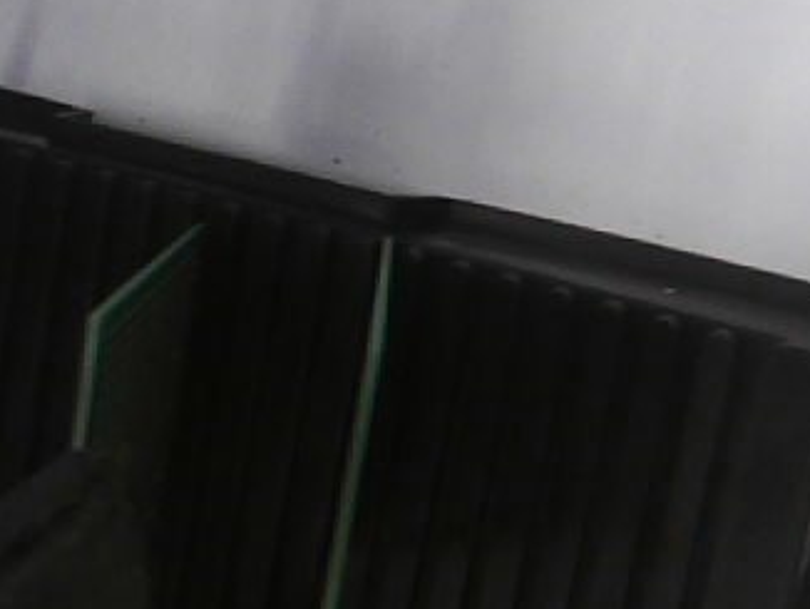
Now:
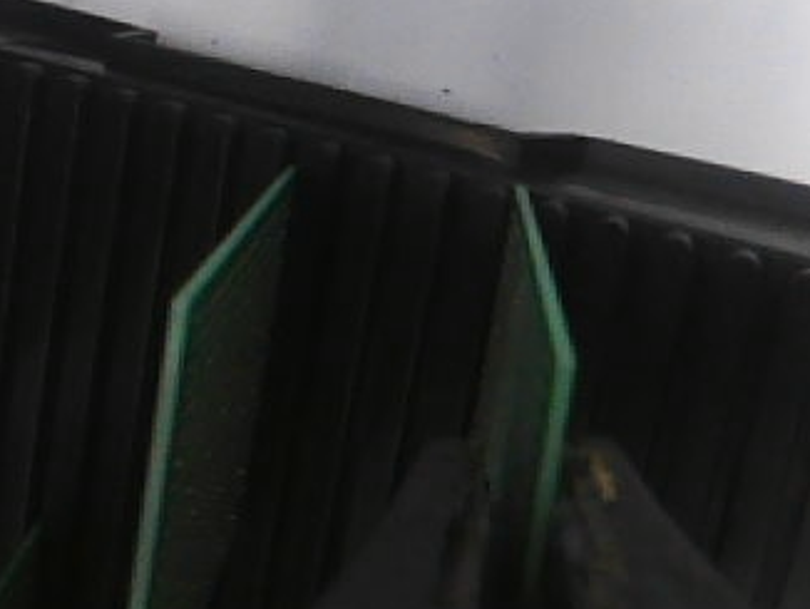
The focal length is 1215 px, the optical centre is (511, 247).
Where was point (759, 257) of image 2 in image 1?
[571, 292]
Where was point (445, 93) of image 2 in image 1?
[336, 163]
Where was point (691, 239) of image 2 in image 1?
[519, 279]
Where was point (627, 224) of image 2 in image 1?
[469, 268]
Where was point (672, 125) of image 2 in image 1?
[520, 189]
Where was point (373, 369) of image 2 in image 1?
[266, 390]
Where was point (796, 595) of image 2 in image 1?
[604, 566]
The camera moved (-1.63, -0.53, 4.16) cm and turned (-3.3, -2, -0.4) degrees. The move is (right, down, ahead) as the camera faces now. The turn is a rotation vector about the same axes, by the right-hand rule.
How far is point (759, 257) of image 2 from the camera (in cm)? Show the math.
Match in image 1: (571, 292)
Lens distortion: small
With the camera's turn undone = (571, 292) rotated by (3.3, 2, 0.4) degrees = (614, 223)
Disparity in x = 614 - 759 = -145 px
Pixels from centre = 614 - 511 = 103 px
Depth = (focal length * move right - pixels from centre * move ahead) / disparity = (1215 * (-1.63) - 103 * 4.16) / (-145) = (-1980.45 - 428.48) / (-145) = -2408.93 / (-145) = 16.6 cm
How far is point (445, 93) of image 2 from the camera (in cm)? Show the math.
Match in image 1: (336, 163)
Lens distortion: small
With the camera's turn undone = (336, 163) rotated by (3.3, 2, 0.4) degrees = (379, 92)
Disparity in x = 379 - 445 = -66 px
Pixels from centre = 379 - 511 = -132 px
Depth = (focal length * move right - pixels from centre * move ahead) / disparity = (1215 * (-1.63) - (-132) * 4.16) / (-66) = (-1980.45 - (-549.12)) / (-66) = -1431.33 / (-66) = 21.7 cm
